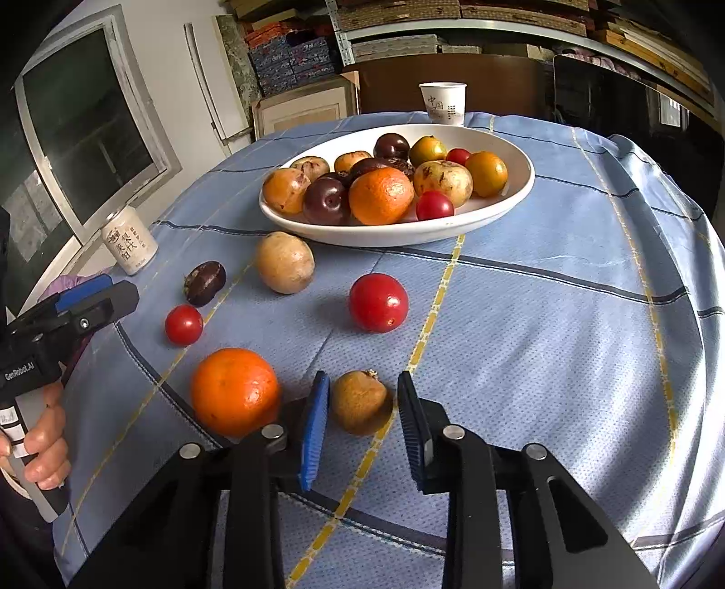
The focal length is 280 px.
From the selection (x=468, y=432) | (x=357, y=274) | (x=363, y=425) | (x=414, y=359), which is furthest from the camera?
(x=357, y=274)

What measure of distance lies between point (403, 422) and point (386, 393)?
0.018m

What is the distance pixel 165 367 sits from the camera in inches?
6.76

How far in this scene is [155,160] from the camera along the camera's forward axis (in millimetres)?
950

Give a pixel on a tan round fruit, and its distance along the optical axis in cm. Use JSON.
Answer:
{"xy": [286, 262], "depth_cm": 16.3}

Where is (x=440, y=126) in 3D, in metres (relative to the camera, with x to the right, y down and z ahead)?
(0.095, -0.230, 0.287)

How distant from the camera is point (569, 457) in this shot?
8.8 cm

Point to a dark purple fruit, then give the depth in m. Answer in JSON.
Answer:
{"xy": [205, 282], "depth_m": 0.196}

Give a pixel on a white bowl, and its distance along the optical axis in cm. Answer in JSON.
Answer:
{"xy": [499, 209], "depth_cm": 15.1}

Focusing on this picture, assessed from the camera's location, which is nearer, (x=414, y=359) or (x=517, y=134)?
(x=414, y=359)

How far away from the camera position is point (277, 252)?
6.39 inches

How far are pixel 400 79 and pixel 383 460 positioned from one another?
134.7 centimetres

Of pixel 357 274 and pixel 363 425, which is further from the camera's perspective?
pixel 357 274

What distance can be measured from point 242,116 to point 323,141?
4.205ft

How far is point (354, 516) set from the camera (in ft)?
0.317

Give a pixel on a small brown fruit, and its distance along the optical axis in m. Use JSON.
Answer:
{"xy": [360, 401], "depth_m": 0.110}

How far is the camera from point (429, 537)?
0.084m

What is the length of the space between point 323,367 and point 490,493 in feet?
0.362

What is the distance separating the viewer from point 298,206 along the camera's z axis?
20.9 cm

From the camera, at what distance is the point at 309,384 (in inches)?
5.63

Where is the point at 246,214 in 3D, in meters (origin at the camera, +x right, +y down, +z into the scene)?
(-0.139, -0.111, 0.294)
